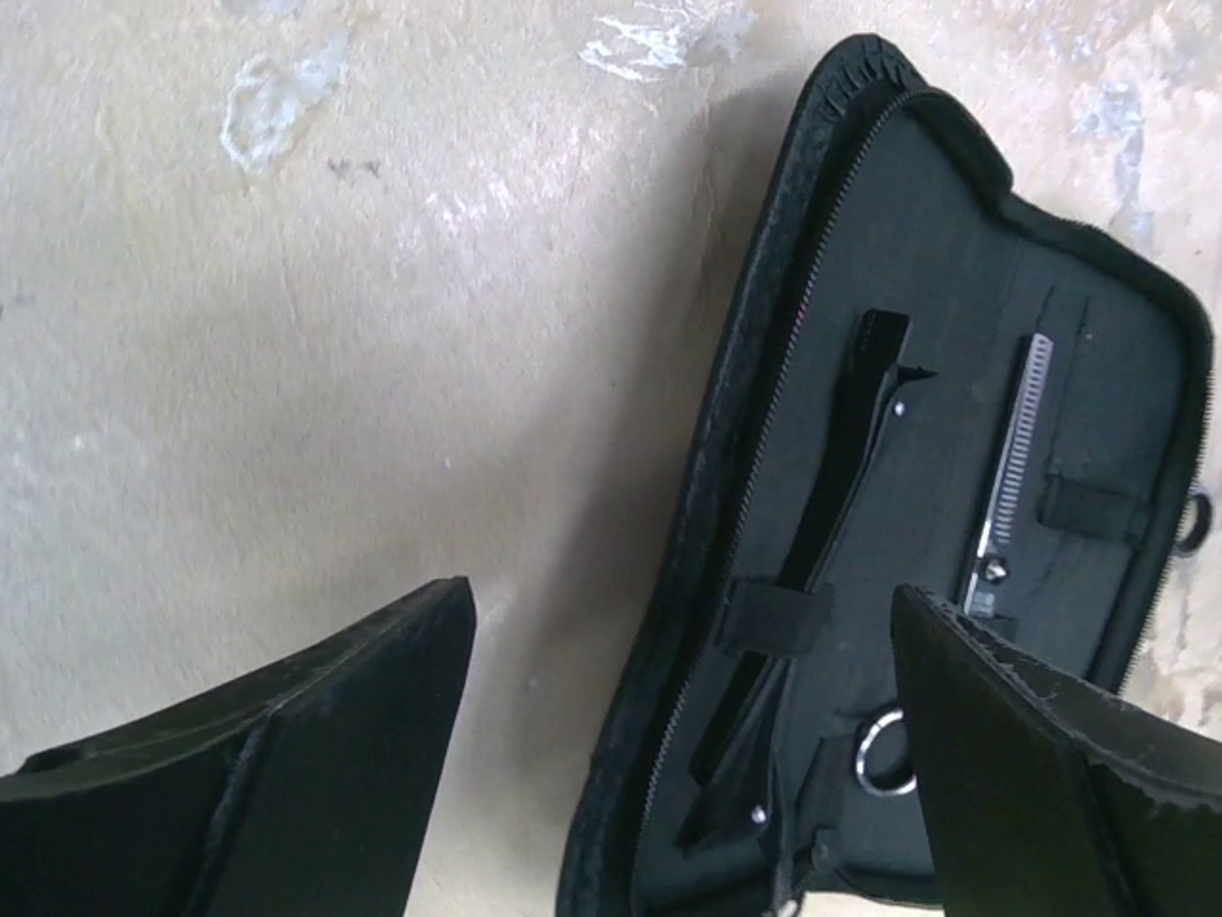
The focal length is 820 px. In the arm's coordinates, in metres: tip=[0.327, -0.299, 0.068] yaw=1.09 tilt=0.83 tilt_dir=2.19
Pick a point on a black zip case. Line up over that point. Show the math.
Black zip case: pixel (949, 438)
Where the gripper would land: (586, 541)
Offset right in the image ≈ 0.104 m
Offset up in the image ≈ 0.021 m
Image right, in the arm's axes = (cos(yaw), sin(yaw)) = (cos(1.09), sin(1.09)) = (0.462, 0.887)
Image up, in the arm's axes = (-sin(yaw), cos(yaw)) = (-0.887, 0.462)
Move = offset right × image right + offset up × image up = 0.104 × (0.462, 0.887) + 0.021 × (-0.887, 0.462) = (0.029, 0.102) m
New position = tip + move = (0.327, -0.299) + (0.029, 0.102) = (0.356, -0.197) m
Distance to move = √(0.029² + 0.102²) = 0.106 m
Lined up already (within 0.02 m)? 0.106 ≥ 0.02, so no
